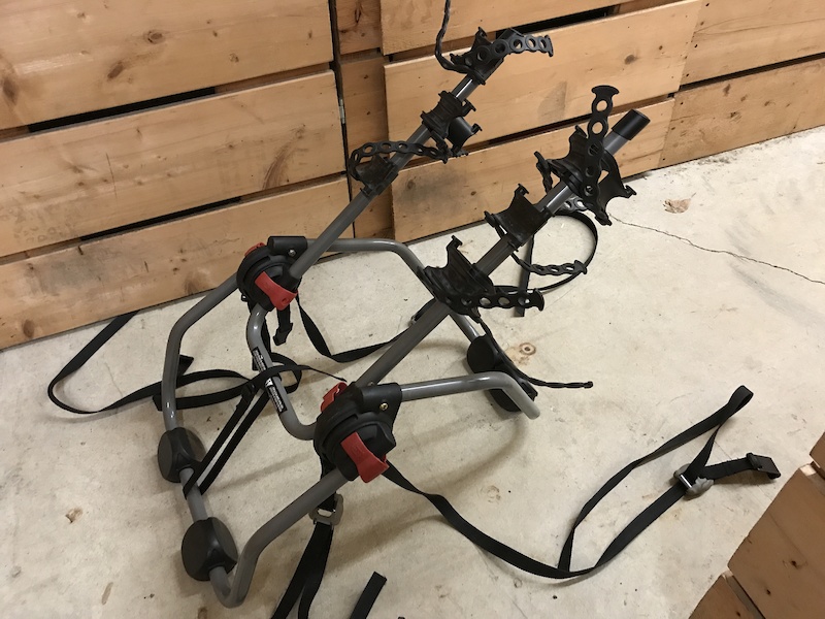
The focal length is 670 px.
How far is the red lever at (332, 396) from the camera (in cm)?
105.0
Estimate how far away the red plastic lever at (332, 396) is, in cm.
105.0
